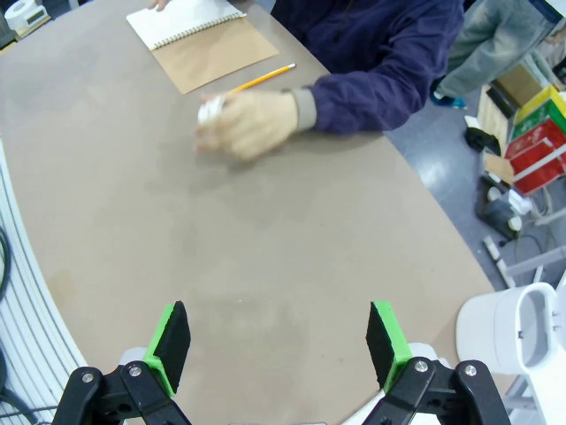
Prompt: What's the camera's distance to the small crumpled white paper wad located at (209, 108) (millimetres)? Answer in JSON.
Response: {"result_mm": 381}

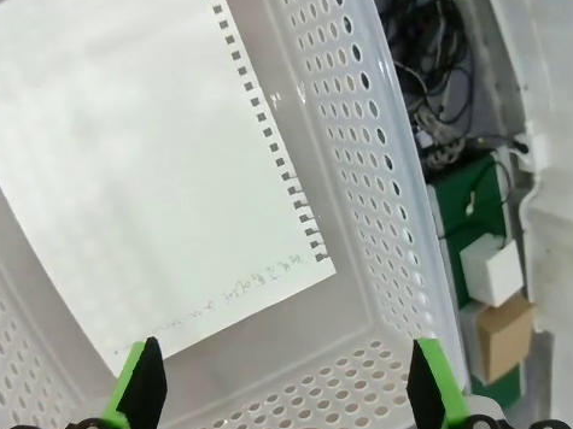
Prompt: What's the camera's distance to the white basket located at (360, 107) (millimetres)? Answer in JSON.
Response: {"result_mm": 186}

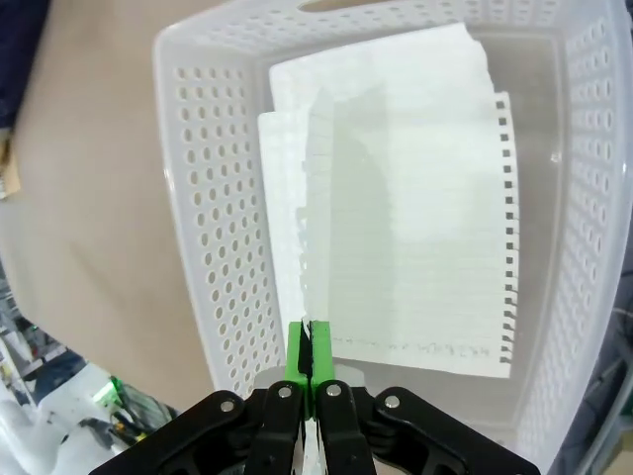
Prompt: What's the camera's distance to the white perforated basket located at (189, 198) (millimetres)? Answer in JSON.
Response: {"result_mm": 188}

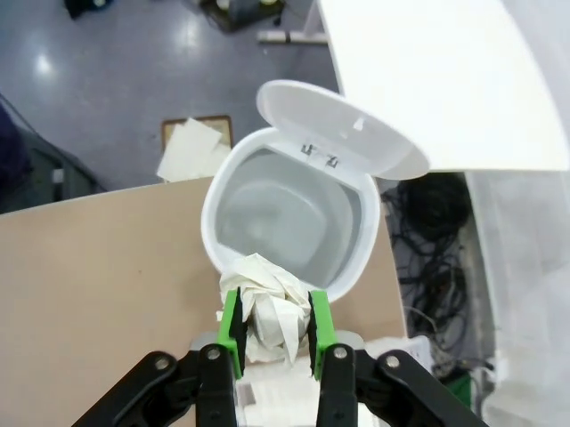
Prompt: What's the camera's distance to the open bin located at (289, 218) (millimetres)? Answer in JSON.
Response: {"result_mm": 293}

